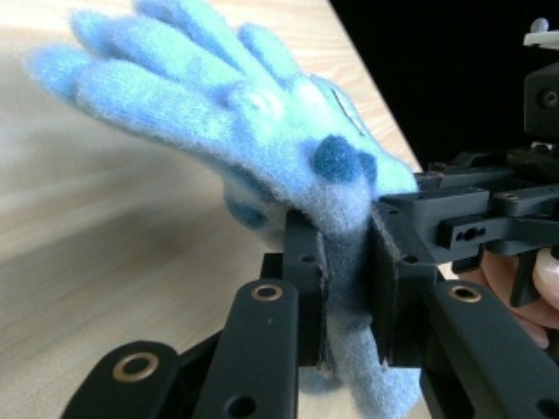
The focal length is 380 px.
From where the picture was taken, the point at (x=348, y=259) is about 3.6 in away.
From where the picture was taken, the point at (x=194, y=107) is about 3.3 in away.
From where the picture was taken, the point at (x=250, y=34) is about 4.2 in away.
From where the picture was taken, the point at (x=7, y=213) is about 4.8 in away.
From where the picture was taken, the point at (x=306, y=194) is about 3.6 in away.
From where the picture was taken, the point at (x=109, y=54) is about 3.5 in away.
